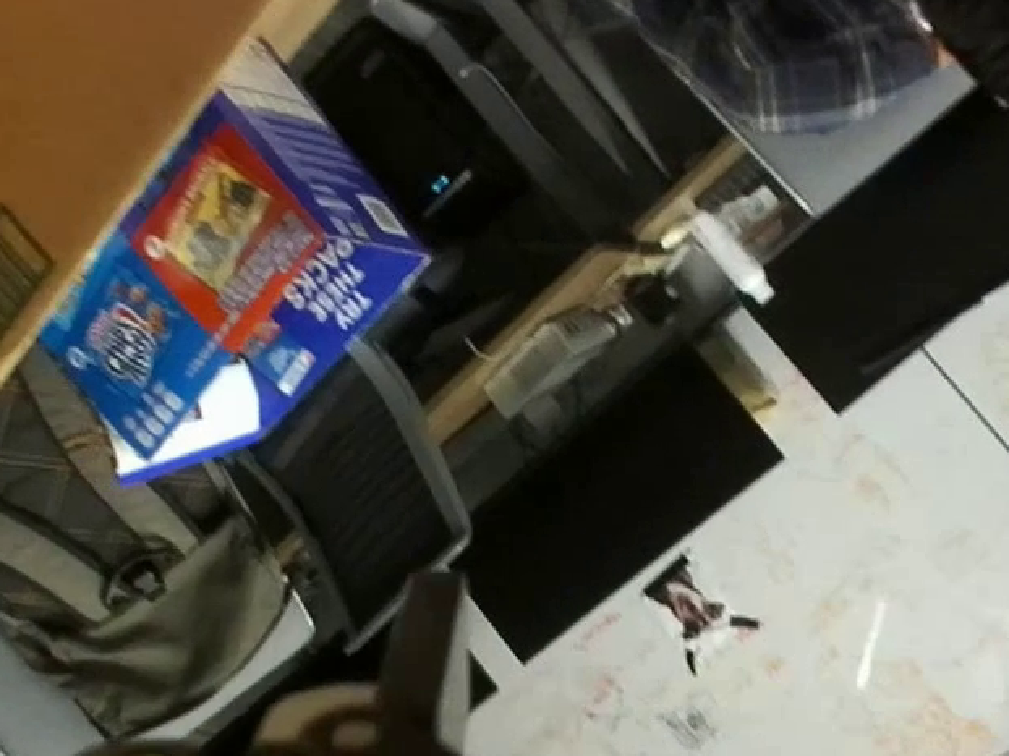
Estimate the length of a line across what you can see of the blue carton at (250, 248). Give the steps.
Physical size: about 26.4 cm
Endpoints: (96, 412), (346, 147)
Size in pixels = sqrt((346 - 96)^2 + (412 - 147)^2) = 364 px
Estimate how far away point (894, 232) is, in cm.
231.1
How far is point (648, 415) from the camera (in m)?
2.62
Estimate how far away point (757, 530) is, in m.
2.64
